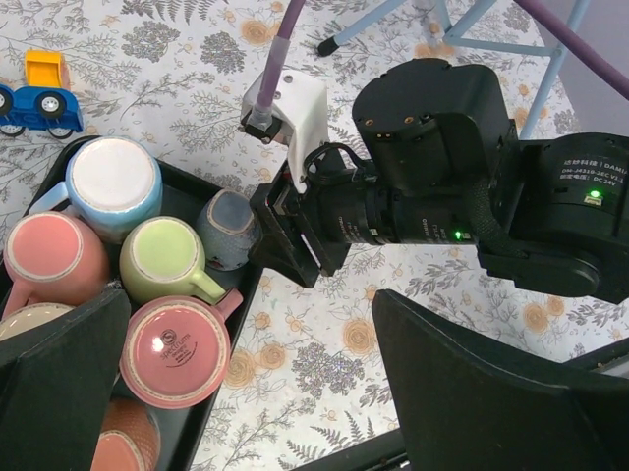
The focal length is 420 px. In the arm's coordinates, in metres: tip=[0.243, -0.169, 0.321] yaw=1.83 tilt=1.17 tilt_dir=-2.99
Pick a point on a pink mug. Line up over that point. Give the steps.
Pink mug: pixel (56, 262)
Where the gripper would land: (191, 330)
Offset right in the picture ≈ -0.107 m
Offset up in the picture ≈ 0.050 m
Picture right, in the arm's axes = (cos(yaw), sin(yaw)) = (cos(1.83), sin(1.83)) = (-0.256, 0.967)
Picture up, in the arm's axes = (-sin(yaw), cos(yaw)) = (-0.967, -0.256)
Move = offset right × picture right + offset up × picture up = -0.107 × (-0.256, 0.967) + 0.050 × (-0.967, -0.256) = (-0.021, -0.116) m
Target = tip + move = (0.243, -0.169) + (-0.021, -0.116) = (0.222, -0.285) m
Length of the move = √((-0.021)² + (-0.116)²) = 0.118 m
Lined up already (within 0.02 m)? 0.118 ≥ 0.02, so no
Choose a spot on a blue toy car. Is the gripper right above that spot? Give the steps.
Blue toy car: pixel (38, 108)
Where the gripper would land: (191, 330)
Offset right in the picture ≈ -0.152 m
Offset up in the picture ≈ 0.210 m
Picture right, in the arm's axes = (cos(yaw), sin(yaw)) = (cos(1.83), sin(1.83)) = (-0.256, 0.967)
Picture up, in the arm's axes = (-sin(yaw), cos(yaw)) = (-0.967, -0.256)
Move = offset right × picture right + offset up × picture up = -0.152 × (-0.256, 0.967) + 0.210 × (-0.967, -0.256) = (-0.164, -0.201) m
Target = tip + move = (0.243, -0.169) + (-0.164, -0.201) = (0.079, -0.370) m
Length of the move = √((-0.164)² + (-0.201)²) = 0.259 m
Lined up (within 0.02 m)? 0.259 ≥ 0.02, so no
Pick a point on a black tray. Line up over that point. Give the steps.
Black tray: pixel (189, 191)
Where the gripper would land: (191, 330)
Offset right in the picture ≈ 0.001 m
Offset up in the picture ≈ 0.160 m
Picture right, in the arm's axes = (cos(yaw), sin(yaw)) = (cos(1.83), sin(1.83)) = (-0.256, 0.967)
Picture up, in the arm's axes = (-sin(yaw), cos(yaw)) = (-0.967, -0.256)
Move = offset right × picture right + offset up × picture up = 0.001 × (-0.256, 0.967) + 0.160 × (-0.967, -0.256) = (-0.155, -0.040) m
Target = tip + move = (0.243, -0.169) + (-0.155, -0.040) = (0.088, -0.209) m
Length of the move = √((-0.155)² + (-0.040)²) = 0.160 m
Lined up already (within 0.02 m)? 0.160 ≥ 0.02, so no
